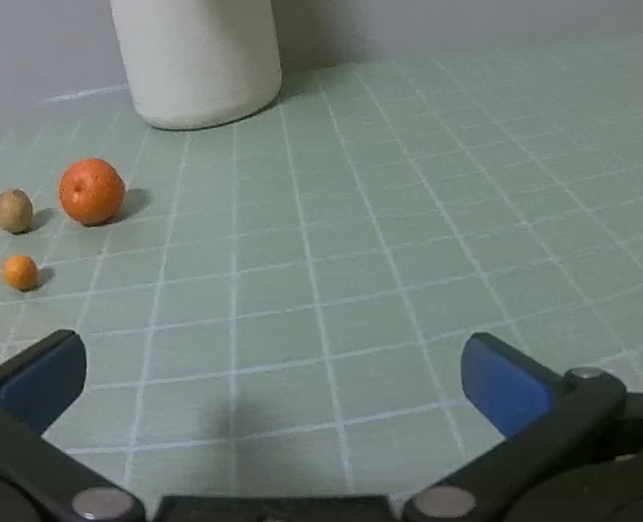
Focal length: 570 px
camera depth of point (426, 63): 49.7 cm
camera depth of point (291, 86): 48.1 cm
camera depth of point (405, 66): 49.3 cm
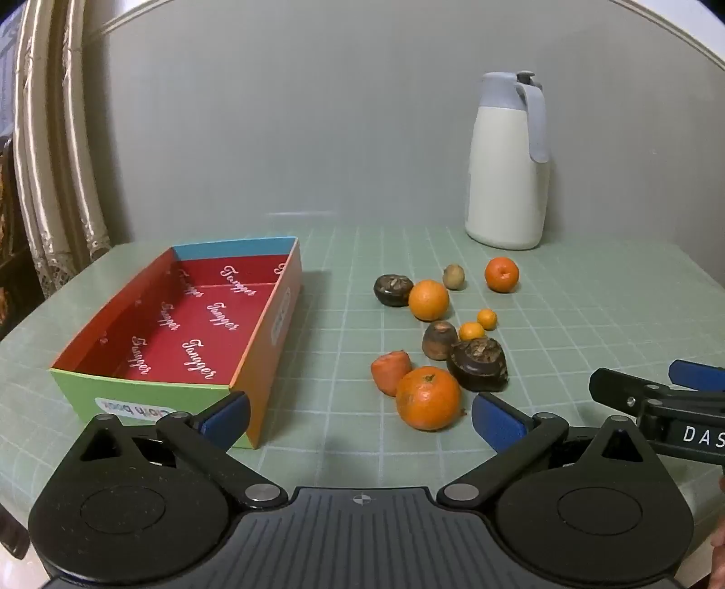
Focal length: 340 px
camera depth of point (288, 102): 47.9 cm
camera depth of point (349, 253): 45.4 cm
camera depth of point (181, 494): 5.4 cm
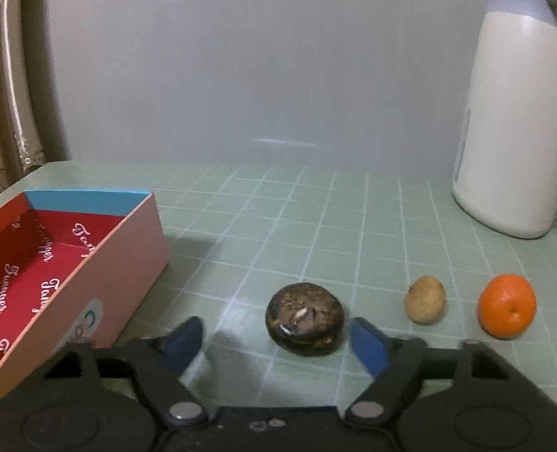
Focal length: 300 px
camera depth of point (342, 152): 37.7 cm
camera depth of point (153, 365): 7.1 cm
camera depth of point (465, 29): 24.9 cm
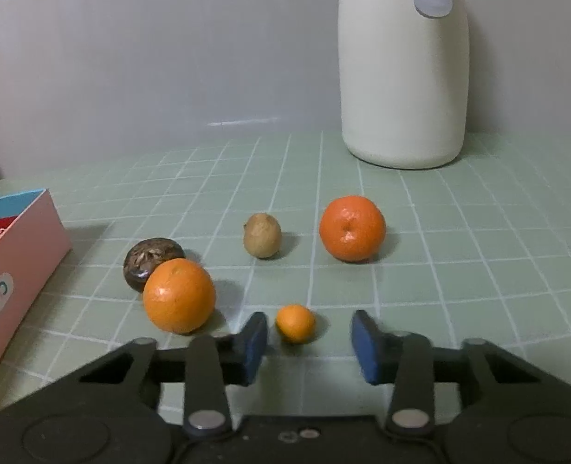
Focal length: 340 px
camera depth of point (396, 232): 22.0 cm
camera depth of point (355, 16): 24.1 cm
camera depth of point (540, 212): 21.8 cm
